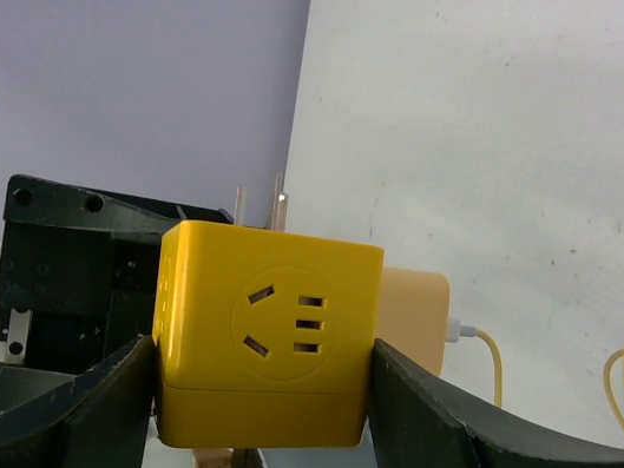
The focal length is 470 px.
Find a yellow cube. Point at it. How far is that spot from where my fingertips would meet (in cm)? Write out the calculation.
Where the fingertips would meet: pixel (261, 346), depth ≈ 14.9 cm
Yellow cube: pixel (264, 315), depth ≈ 12.1 cm
Forward = object depth − fingertip depth = 12.1 − 14.9 = -2.8 cm
Right of the fingertips ≈ 0.1 cm
Down from the fingertips ≈ -1.1 cm
Straight-line distance = √(forward² + right² + down²) = √((-2.8)² + 0.1² + (-1.1)²) = 3.0 cm
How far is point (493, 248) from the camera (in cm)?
34.8
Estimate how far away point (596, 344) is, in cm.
27.7
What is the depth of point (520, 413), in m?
0.330
